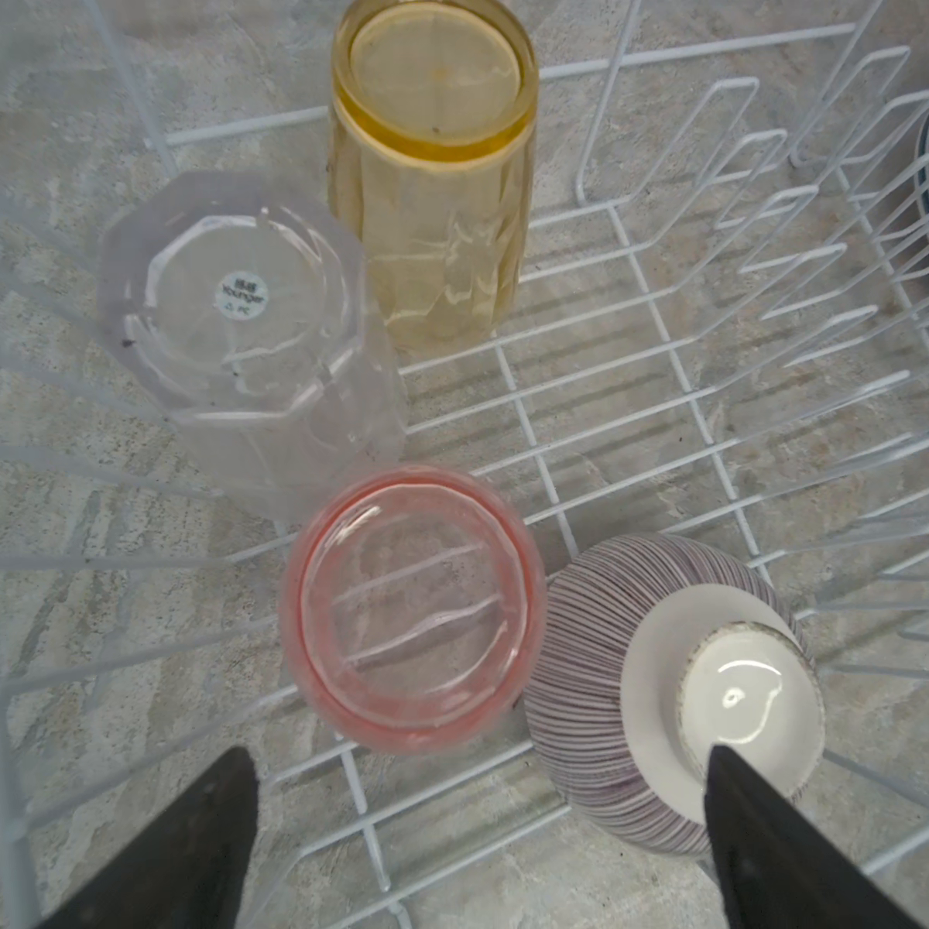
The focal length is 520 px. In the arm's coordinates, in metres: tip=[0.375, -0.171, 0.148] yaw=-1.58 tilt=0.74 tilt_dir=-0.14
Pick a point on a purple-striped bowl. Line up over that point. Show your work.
Purple-striped bowl: at (601, 644)
Going straight down, the gripper lands at: (459, 742)
Gap right in the picture ≈ 0.051 m
Gap up in the picture ≈ 0.019 m
Picture right, in the arm's axes = (cos(yaw), sin(yaw)) = (cos(-1.58), sin(-1.58)) = (-0.009, -1.000)
Picture up, in the arm's axes = (-sin(yaw), cos(yaw)) = (1.000, -0.009)
Move = gap right × picture right + gap up × picture up = 0.051 × (-0.009, -1.000) + 0.019 × (1.000, -0.009) = (0.019, -0.051) m
Target = tip + move = (0.375, -0.171) + (0.019, -0.051) = (0.394, -0.222) m
Length of the move = √(0.019² + (-0.051)²) = 0.054 m
Lined up already (within 0.02 m)? 0.054 ≥ 0.02, so no
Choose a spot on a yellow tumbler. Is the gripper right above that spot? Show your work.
Yellow tumbler: at (434, 159)
Going straight down, the gripper lands at: (459, 742)
Gap right in the picture ≈ -0.009 m
Gap up in the picture ≈ 0.146 m
Picture right, in the arm's axes = (cos(yaw), sin(yaw)) = (cos(-1.58), sin(-1.58)) = (-0.009, -1.000)
Picture up, in the arm's axes = (-sin(yaw), cos(yaw)) = (1.000, -0.009)
Move = gap right × picture right + gap up × picture up = -0.009 × (-0.009, -1.000) + 0.146 × (1.000, -0.009) = (0.146, 0.008) m
Target = tip + move = (0.375, -0.171) + (0.146, 0.008) = (0.521, -0.163) m
Length of the move = √(0.146² + 0.008²) = 0.146 m
Lined up (within 0.02 m)? 0.146 ≥ 0.02, so no
